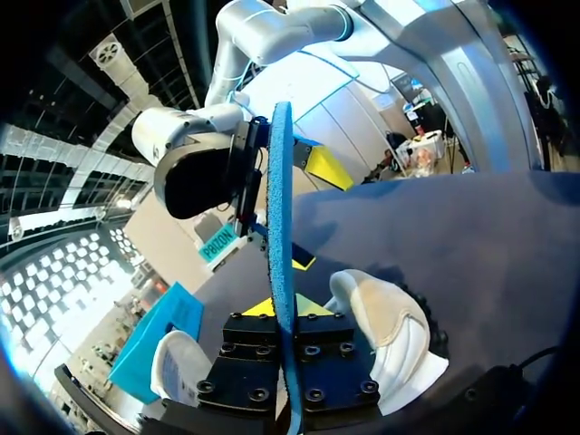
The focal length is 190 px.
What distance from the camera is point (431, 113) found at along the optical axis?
1.475 m

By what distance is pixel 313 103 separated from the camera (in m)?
1.567

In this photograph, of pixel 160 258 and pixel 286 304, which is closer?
pixel 286 304

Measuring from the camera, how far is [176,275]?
2.220 m

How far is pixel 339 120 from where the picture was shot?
7.088 feet

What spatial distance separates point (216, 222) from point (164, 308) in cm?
136.2

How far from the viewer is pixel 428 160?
1523 millimetres

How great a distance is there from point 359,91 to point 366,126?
565 millimetres

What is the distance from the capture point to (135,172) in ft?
13.551

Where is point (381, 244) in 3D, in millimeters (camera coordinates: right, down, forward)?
(143, 34, 271)

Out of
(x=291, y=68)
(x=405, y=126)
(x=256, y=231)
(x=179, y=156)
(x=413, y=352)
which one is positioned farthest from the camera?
(x=405, y=126)

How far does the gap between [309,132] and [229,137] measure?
86.16 inches

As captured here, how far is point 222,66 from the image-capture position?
0.374m

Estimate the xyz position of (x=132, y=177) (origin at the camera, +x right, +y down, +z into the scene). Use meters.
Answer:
(-4.607, -1.328, 4.160)

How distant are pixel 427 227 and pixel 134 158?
247.57 inches

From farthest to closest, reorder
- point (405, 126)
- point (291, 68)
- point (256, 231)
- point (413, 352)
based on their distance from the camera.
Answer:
point (405, 126), point (291, 68), point (256, 231), point (413, 352)

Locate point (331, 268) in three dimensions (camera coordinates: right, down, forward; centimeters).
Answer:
(7.3, 8.0, 31.6)

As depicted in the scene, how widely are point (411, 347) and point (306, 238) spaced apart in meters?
0.418

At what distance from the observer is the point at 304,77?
144.1 cm

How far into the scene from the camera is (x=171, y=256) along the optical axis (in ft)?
7.106

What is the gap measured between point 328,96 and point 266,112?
24.89 inches

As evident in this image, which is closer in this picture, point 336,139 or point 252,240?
point 252,240

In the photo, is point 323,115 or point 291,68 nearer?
point 291,68
